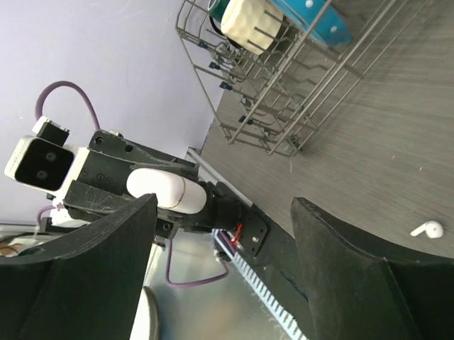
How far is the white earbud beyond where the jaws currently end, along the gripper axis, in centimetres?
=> 5.6
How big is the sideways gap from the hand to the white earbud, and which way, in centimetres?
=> 21.7 right
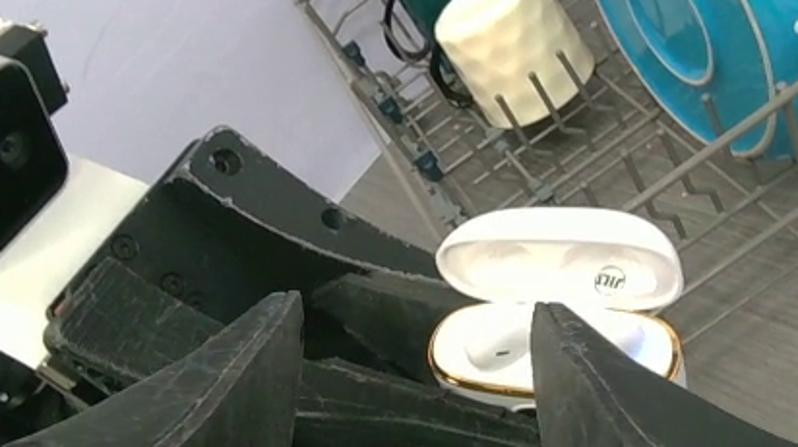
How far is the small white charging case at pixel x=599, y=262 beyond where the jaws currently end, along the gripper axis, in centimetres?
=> 1.3
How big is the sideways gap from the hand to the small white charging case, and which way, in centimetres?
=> 3.8 right
